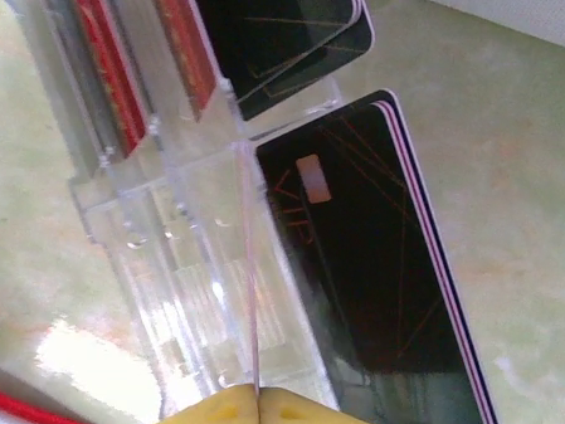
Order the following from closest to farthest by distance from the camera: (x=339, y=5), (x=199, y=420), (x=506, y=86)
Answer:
(x=199, y=420), (x=339, y=5), (x=506, y=86)

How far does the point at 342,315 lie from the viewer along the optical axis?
117 mm

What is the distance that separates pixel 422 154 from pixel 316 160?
0.11 metres

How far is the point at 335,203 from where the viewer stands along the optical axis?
107 millimetres

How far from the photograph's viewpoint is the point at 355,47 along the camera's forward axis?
0.10 m

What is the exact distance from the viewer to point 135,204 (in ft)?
0.68

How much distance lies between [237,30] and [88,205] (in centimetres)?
12.5

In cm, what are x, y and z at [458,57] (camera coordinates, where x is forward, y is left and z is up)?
(19.6, -6.8, 6.0)

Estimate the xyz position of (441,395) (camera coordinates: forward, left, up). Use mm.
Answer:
(102, -33, -38)

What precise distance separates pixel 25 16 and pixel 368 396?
20.0 centimetres

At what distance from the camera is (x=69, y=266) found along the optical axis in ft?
0.70

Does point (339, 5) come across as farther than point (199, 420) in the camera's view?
Yes

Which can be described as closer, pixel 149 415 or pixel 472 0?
pixel 472 0

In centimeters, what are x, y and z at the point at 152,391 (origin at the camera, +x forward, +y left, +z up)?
(21.8, 5.9, -8.2)

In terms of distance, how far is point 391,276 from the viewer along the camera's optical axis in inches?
4.04

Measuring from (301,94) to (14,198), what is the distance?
0.13 m

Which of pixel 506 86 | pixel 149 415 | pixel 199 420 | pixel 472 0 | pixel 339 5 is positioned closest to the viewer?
pixel 199 420

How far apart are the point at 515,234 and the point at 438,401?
0.395ft

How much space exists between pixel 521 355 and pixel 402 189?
0.15 m

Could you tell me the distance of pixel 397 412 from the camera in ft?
0.37

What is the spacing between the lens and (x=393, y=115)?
0.293 ft

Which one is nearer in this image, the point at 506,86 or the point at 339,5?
the point at 339,5

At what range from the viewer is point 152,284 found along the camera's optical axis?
8.36 inches
